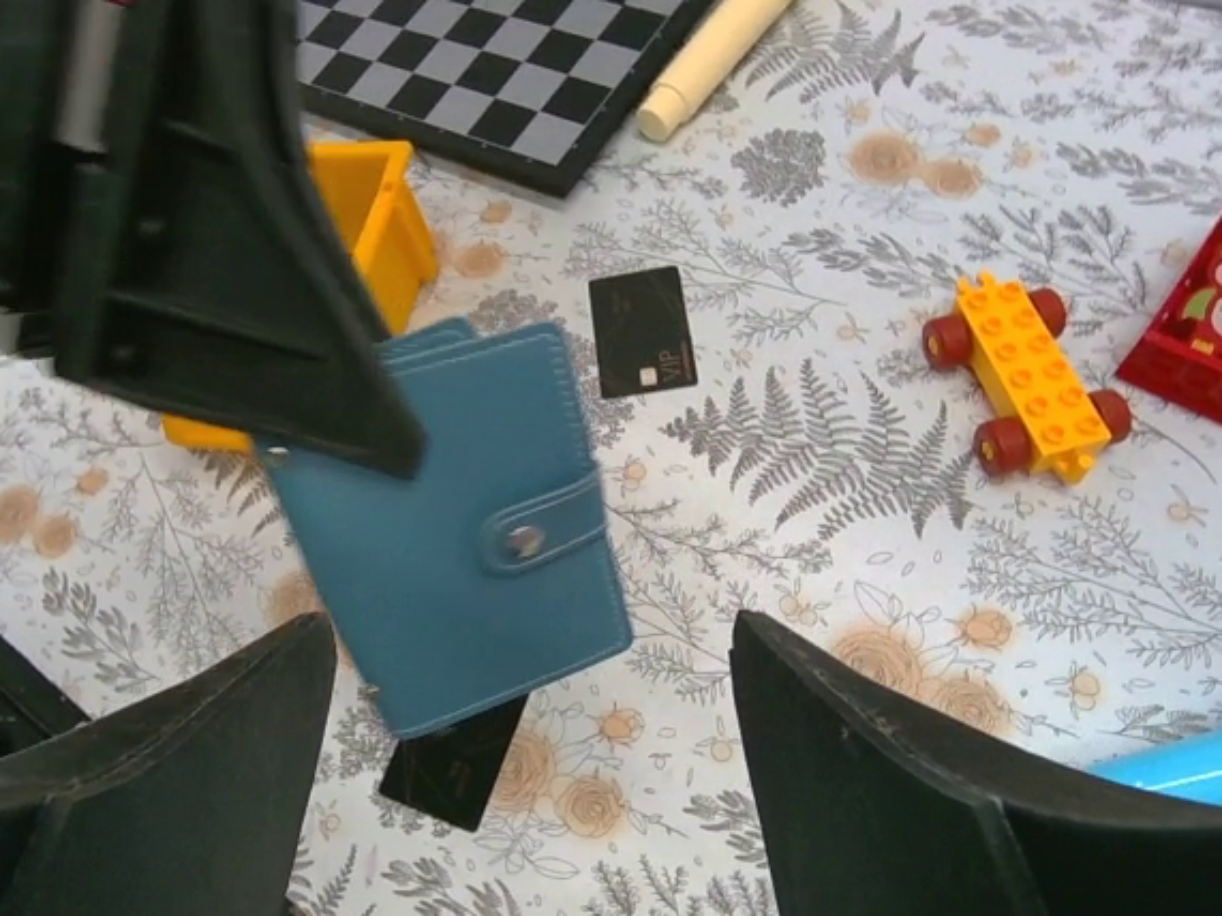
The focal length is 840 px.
Input: The arm nudges the blue tube directly toward the black card at pixel (x=645, y=347). In which image direction does the blue tube move, left or right?
Output: Left
Input: If a depth map placed the blue tube at the distance where the black card at pixel (x=645, y=347) really is, would the mapped distance for the blue tube be too high or too low?
Output: Too high
Input: Which way could the blue tube slide in the image and risk hitting the black card at pixel (x=645, y=347), left or right?
Output: Left
Input: In a depth map where nearer surfaces are rendered brighter, which of the blue tube or the black card at pixel (x=645, y=347) would appear darker?
Output: The black card
Input: If y grows downward from the top of the photo, does the black card at pixel (x=645, y=347) have a bigger y than the blue tube?
Output: No
